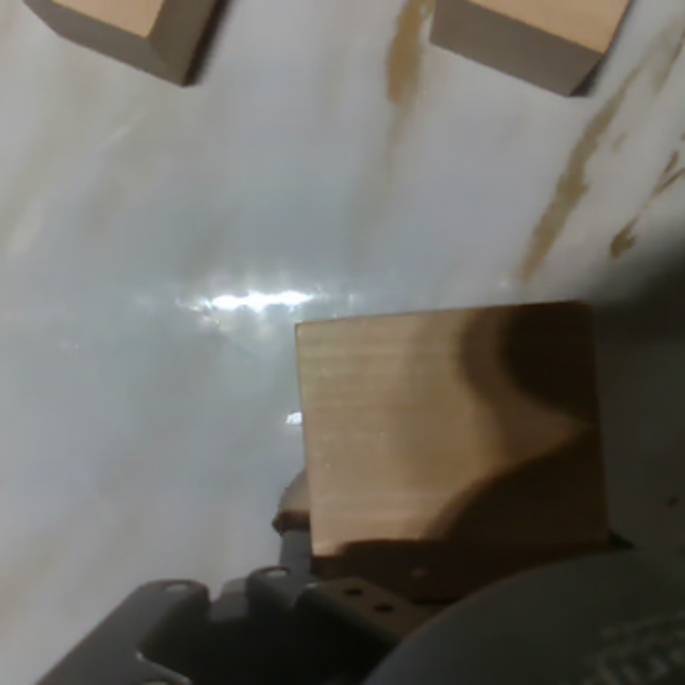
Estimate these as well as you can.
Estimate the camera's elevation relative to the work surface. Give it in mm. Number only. 297
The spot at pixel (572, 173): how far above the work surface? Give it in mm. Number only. 0
